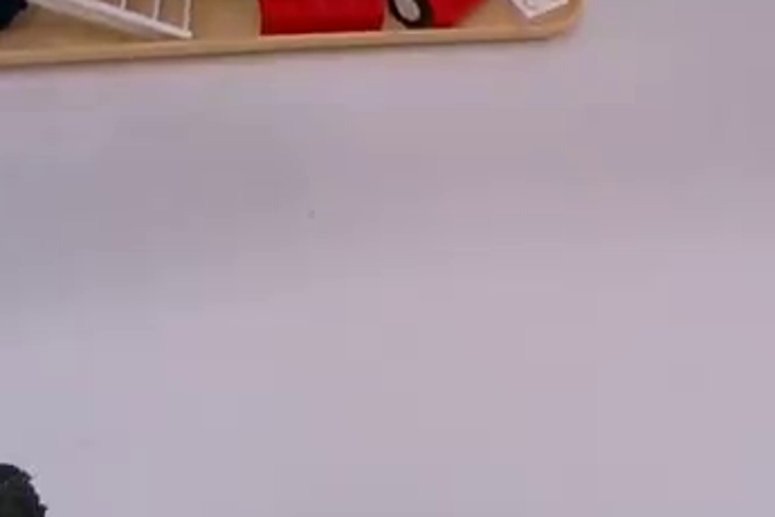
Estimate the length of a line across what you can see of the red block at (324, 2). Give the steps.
Real size ≈ 6.4 cm
Edges: (259, 2), (383, 2)
Size in pixels = 383 − 259 = 124 px
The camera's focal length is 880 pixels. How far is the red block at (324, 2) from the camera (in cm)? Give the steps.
Depth = focal length × real size ÷ size in pixels = 880 × 6.4 ÷ 124 = 45.4 cm
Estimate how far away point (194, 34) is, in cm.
45.3
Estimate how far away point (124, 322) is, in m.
0.368
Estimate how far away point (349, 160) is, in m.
0.434
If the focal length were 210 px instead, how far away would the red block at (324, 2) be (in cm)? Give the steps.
Depth = focal length × real size ÷ size in pixels = 210 × 6.4 ÷ 124 = 10.8 cm
